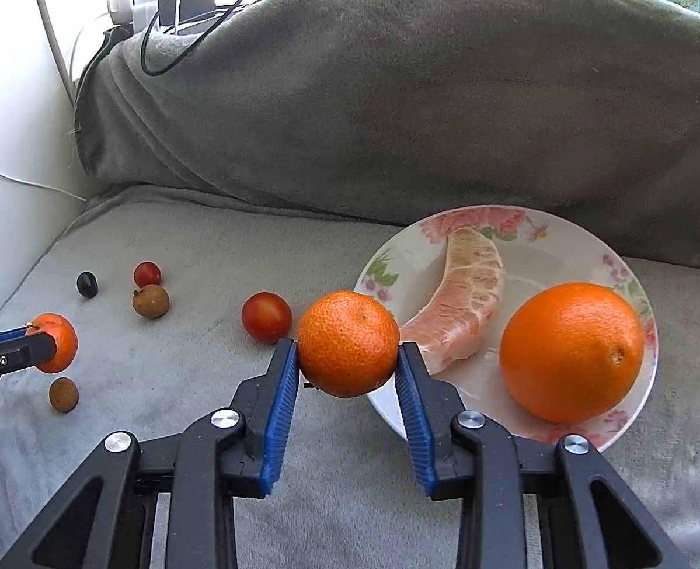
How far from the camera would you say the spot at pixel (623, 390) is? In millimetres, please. 109mm
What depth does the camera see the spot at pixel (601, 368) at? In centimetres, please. 11.0cm
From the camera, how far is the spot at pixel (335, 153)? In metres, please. 0.253m
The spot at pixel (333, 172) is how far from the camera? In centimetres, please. 27.1cm
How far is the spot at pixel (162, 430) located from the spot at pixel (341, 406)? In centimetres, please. 11.4cm
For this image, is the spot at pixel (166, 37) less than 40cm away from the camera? yes
